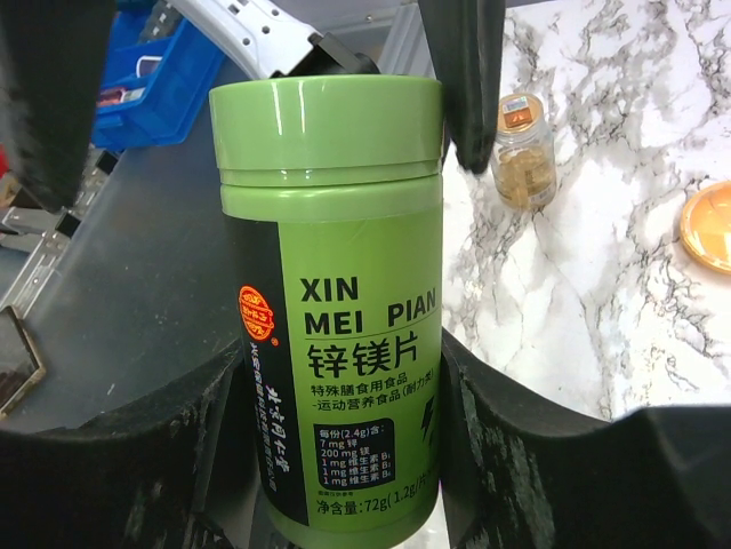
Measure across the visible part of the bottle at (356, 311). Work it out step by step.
True size ~ 4.3 cm
Edge pixels: (241, 318), (440, 307)
Size in the image = sqrt((440 - 241)**2 + (318 - 307)**2) = 199 px
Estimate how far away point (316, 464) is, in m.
0.096
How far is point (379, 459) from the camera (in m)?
0.098
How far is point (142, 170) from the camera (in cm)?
66.9
